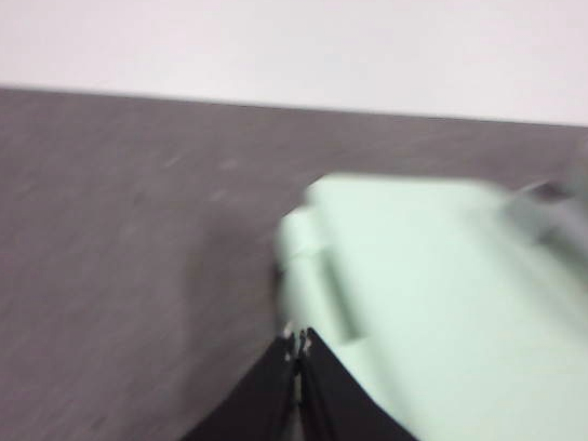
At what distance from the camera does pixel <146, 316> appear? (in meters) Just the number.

0.348

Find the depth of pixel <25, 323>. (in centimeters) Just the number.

32.8

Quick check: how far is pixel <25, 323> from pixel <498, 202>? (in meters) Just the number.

0.346

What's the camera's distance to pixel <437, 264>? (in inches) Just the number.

11.7

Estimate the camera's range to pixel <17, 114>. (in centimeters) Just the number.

58.1

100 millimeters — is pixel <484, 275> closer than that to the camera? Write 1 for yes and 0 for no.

0

